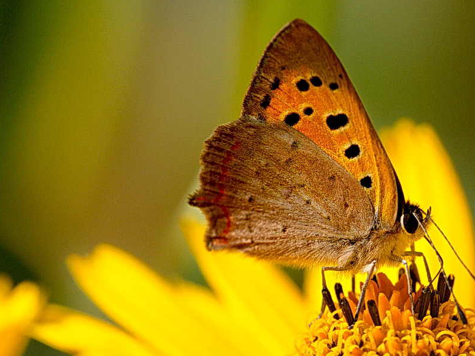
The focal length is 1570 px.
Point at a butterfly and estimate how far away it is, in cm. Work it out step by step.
Location: (306, 170)
Opposite edges: (260, 60), (363, 293)
Size in the image = sqrt((363 - 260)^2 + (293 - 60)^2) = 255 px
Real size: about 1.8 cm
Distance = focal length * real size / size in the image = 1570 * 1.8 / 255 = 11.1 cm
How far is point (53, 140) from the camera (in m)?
0.135
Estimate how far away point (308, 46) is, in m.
0.103
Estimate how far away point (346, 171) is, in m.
0.108
